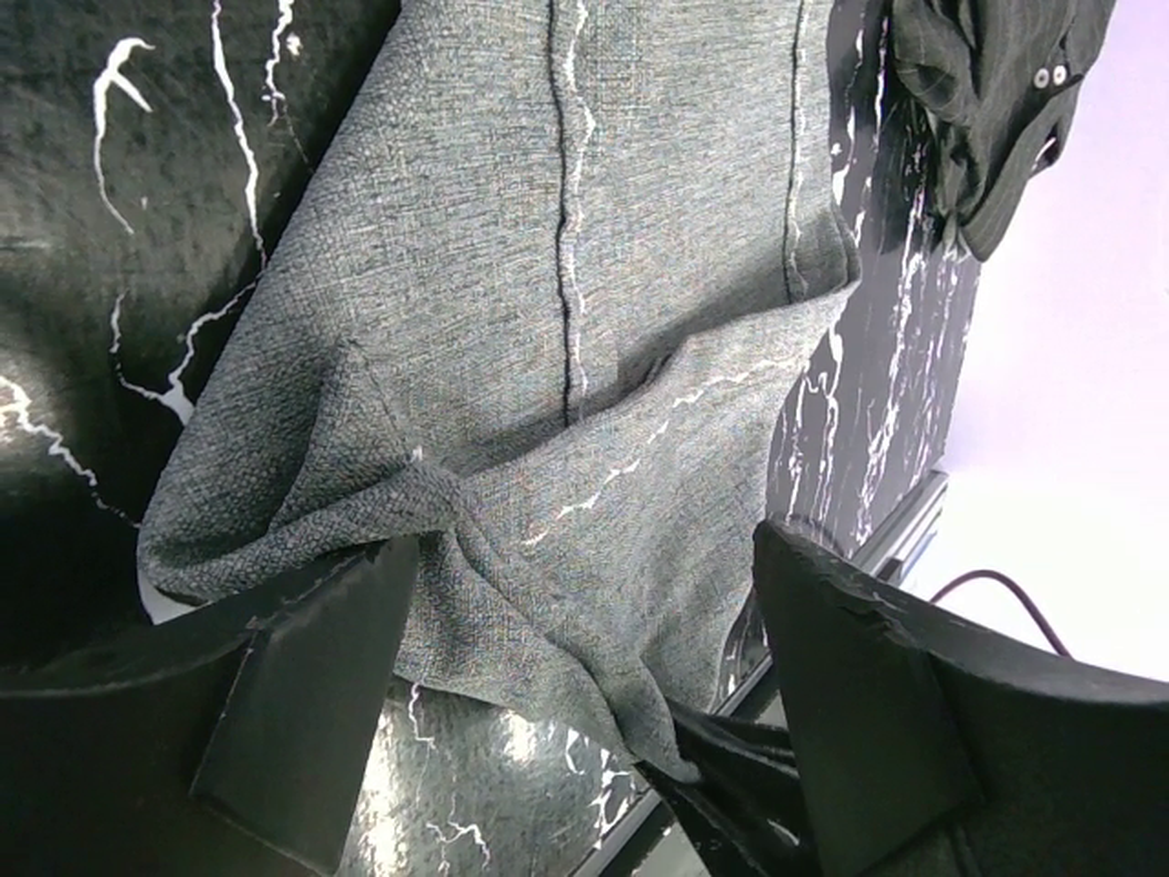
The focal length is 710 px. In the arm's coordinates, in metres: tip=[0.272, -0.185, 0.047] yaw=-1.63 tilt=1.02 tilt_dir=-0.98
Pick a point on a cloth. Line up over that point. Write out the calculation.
Cloth: pixel (537, 315)
Where the gripper would land: (476, 501)
Gap right in the image ≈ 0.030 m
Gap up in the image ≈ 0.040 m
Image right, in the arm's axes = (cos(yaw), sin(yaw)) = (cos(-1.63), sin(-1.63)) = (-0.059, -0.998)
Image up, in the arm's axes = (-sin(yaw), cos(yaw)) = (0.998, -0.059)
Move = gap right × image right + gap up × image up = 0.030 × (-0.059, -0.998) + 0.040 × (0.998, -0.059) = (0.038, -0.032) m
Target = tip + move = (0.272, -0.185) + (0.038, -0.032) = (0.310, -0.217) m
Length of the move = √(0.038² + (-0.032)²) = 0.050 m
Already lined up (within 0.02 m)? 0.050 ≥ 0.02, so no
